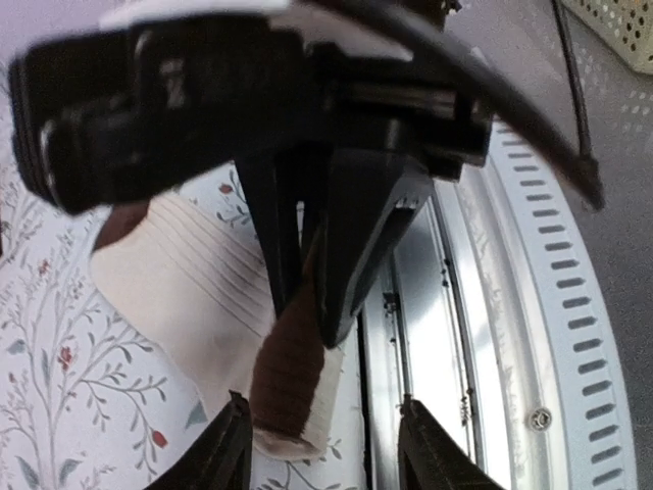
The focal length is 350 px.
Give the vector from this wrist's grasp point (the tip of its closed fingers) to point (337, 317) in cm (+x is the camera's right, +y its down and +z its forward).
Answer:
(0.5, -2.4, 2.9)

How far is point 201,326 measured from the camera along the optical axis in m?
0.168

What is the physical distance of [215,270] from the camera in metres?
0.184

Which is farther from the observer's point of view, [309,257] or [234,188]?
[234,188]

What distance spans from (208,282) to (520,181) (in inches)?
7.40

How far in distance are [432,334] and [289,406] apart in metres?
0.074

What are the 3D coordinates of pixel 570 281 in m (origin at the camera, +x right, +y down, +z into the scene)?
(0.126, 0.021, 0.146)

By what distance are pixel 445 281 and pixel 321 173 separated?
0.279 feet

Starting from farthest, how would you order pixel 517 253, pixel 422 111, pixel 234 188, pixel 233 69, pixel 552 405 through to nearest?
1. pixel 234 188
2. pixel 517 253
3. pixel 552 405
4. pixel 422 111
5. pixel 233 69

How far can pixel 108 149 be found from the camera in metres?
0.032

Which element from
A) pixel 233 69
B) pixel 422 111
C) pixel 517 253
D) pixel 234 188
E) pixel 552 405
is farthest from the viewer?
pixel 234 188

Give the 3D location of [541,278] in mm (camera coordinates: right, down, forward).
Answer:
(109, 19, 151)

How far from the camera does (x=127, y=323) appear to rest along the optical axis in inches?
6.99

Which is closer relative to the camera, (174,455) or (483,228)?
(174,455)

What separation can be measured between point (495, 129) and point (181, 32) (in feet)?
0.731

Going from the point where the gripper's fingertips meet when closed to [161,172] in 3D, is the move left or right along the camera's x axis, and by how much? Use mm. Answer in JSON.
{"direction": "left", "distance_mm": 19}

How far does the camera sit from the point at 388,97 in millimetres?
93

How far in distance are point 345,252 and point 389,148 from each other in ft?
0.116

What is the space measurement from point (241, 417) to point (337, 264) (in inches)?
2.17

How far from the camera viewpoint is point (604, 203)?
0.536 feet

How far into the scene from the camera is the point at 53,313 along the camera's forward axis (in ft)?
0.622

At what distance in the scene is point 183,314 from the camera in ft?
0.567

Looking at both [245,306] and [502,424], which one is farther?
[245,306]

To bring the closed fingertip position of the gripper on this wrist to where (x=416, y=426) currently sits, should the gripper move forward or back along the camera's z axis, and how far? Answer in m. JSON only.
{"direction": "back", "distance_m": 0.018}

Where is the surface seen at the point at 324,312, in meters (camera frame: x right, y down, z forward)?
(0.001, 0.026, 0.123)

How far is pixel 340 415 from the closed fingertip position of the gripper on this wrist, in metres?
0.051

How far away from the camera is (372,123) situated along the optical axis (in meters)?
0.093
